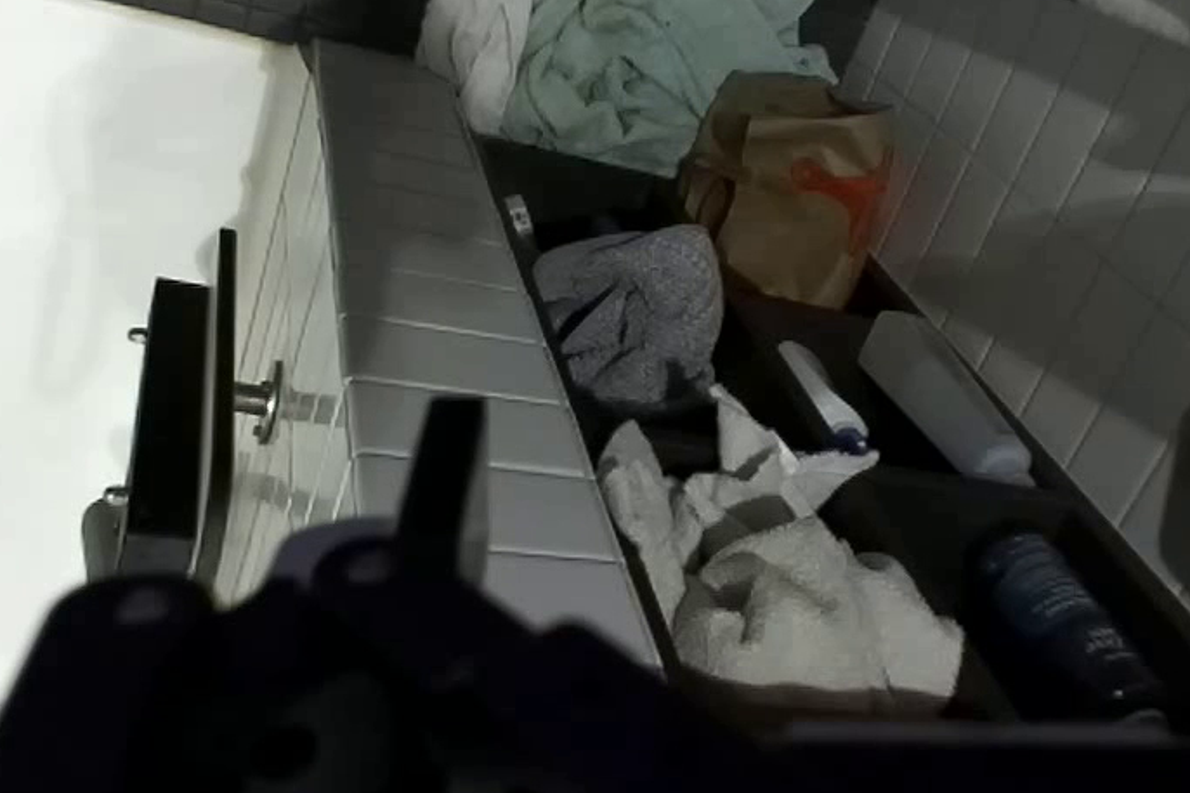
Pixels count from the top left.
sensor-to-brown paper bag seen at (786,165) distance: 1217 millimeters
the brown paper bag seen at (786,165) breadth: 206 millimeters
